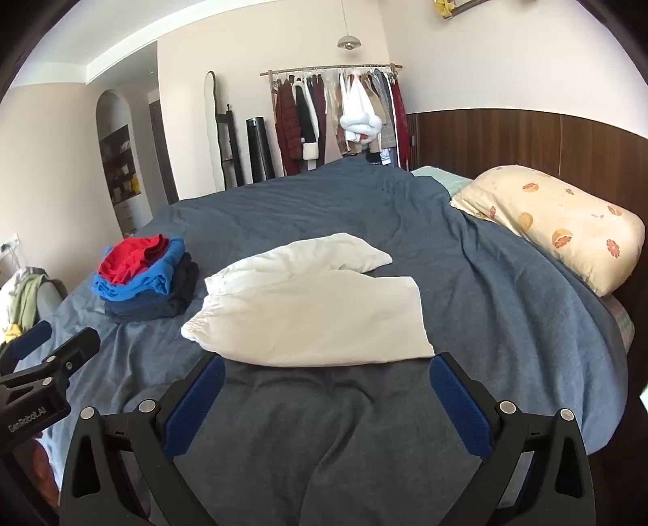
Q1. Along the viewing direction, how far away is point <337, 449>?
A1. 21.7 centimeters

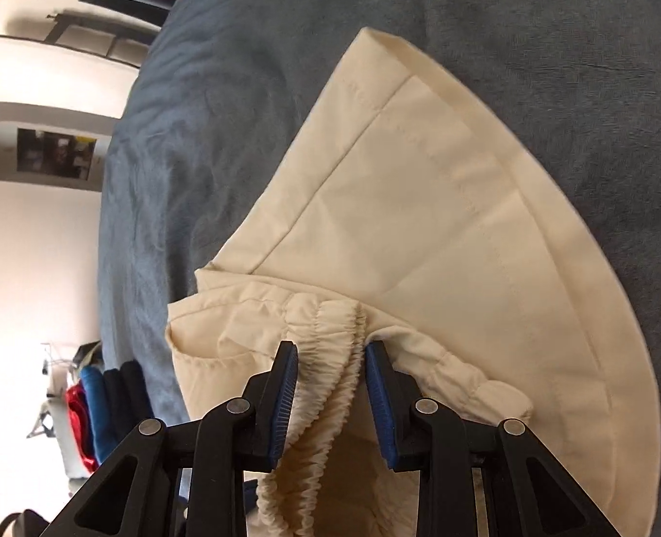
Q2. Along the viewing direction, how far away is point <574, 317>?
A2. 6.5 centimeters

